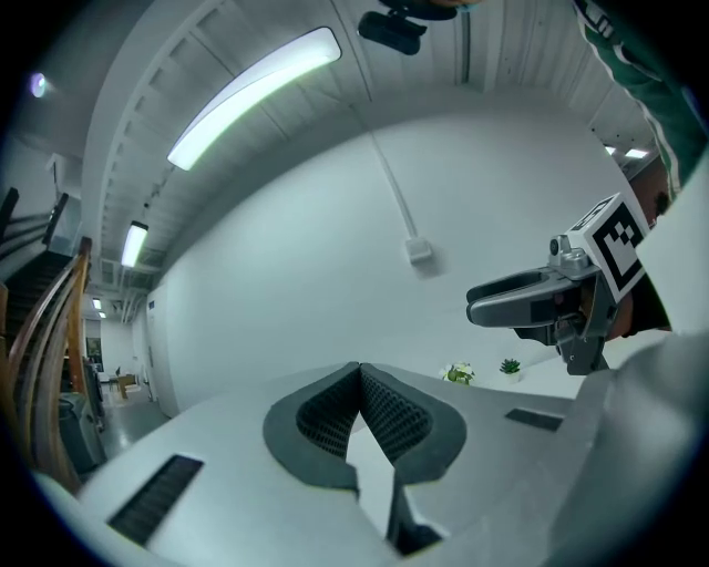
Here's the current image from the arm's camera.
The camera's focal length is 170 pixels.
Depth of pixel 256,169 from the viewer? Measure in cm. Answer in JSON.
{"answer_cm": 116.0}
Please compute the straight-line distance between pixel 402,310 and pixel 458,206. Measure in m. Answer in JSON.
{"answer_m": 0.515}
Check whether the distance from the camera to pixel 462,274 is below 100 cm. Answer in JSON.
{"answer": true}
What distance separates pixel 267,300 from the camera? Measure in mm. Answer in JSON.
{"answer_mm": 884}
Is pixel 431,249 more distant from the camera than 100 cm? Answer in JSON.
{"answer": false}
